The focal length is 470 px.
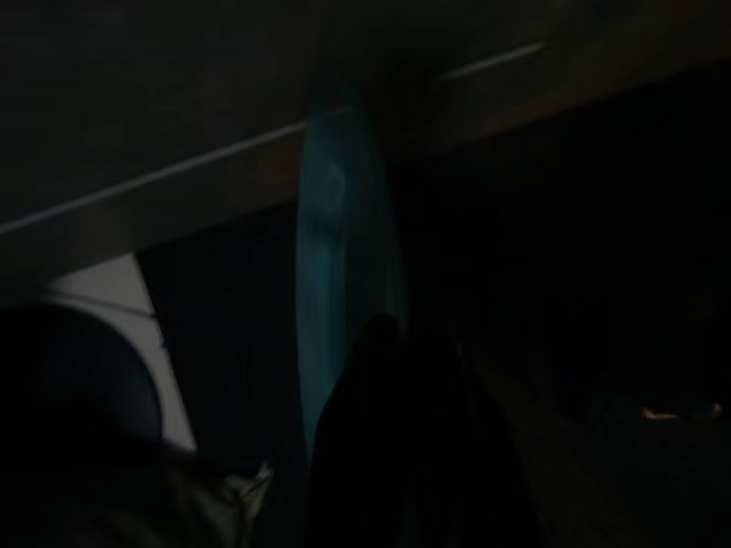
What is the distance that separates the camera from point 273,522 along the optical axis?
66.6cm

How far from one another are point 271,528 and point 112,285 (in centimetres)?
42.4

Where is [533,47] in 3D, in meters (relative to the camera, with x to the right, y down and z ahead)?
(0.125, -0.168, 0.341)

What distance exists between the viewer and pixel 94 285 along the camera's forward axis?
68.1 centimetres

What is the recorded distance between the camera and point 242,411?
65.7cm

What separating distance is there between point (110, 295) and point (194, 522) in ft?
1.119

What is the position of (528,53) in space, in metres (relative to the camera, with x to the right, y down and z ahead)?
(0.123, -0.167, 0.348)

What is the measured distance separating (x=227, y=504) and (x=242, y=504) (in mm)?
25

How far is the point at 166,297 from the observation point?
67.0cm

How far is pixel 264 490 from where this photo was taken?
0.656 metres

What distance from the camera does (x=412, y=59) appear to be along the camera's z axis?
0.300 m

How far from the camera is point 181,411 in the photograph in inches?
26.26

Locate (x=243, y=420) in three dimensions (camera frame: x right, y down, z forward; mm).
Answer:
(-175, 211, 657)

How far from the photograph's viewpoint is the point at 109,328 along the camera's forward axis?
2.215 feet

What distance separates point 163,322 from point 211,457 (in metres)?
0.206

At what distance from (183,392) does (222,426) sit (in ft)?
0.247

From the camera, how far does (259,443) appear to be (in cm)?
65.7
